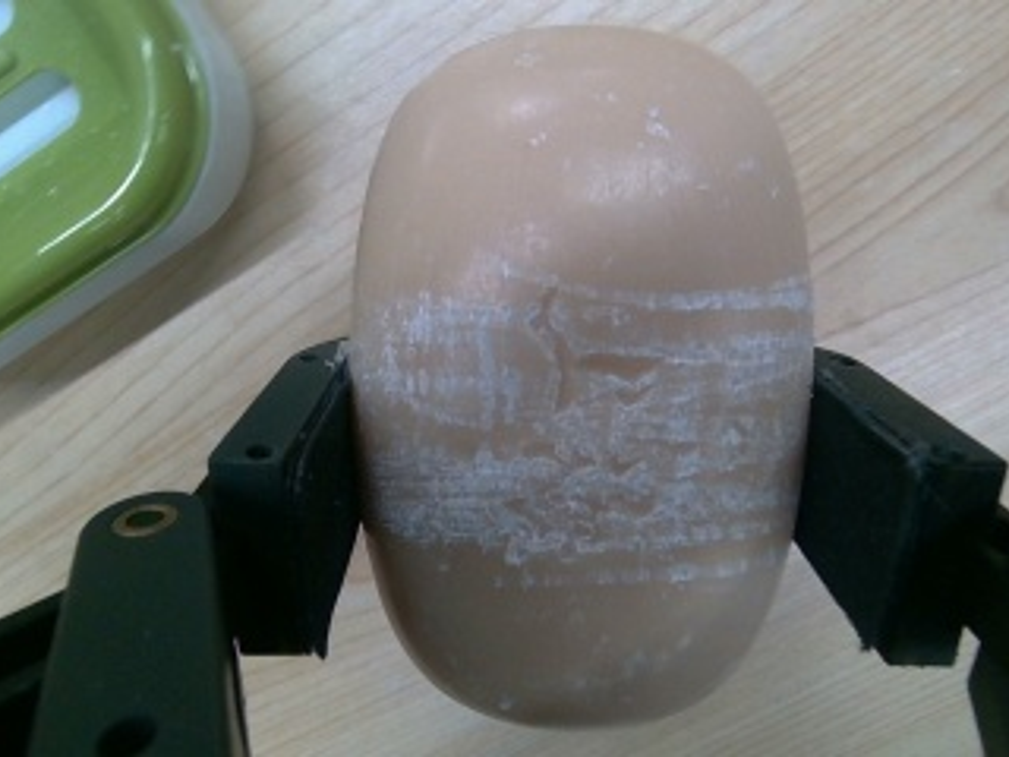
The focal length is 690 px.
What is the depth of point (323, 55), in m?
0.121
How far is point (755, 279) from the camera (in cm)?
6.5
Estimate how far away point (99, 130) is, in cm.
11.6
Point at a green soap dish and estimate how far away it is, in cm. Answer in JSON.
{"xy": [39, 121], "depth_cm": 11.9}
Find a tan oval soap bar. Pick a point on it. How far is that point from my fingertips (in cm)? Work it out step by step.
Where the fingertips would meet: pixel (556, 424), depth ≈ 11.4 cm
Tan oval soap bar: pixel (584, 342), depth ≈ 6.3 cm
Forward = object depth - fingertip depth = 6.3 - 11.4 = -5.1 cm
Right of the fingertips ≈ -0.2 cm
Down from the fingertips ≈ -1.1 cm
Straight-line distance = sqrt(forward^2 + right^2 + down^2) = sqrt((-5.1)^2 + (-0.2)^2 + (-1.1)^2) = 5.2 cm
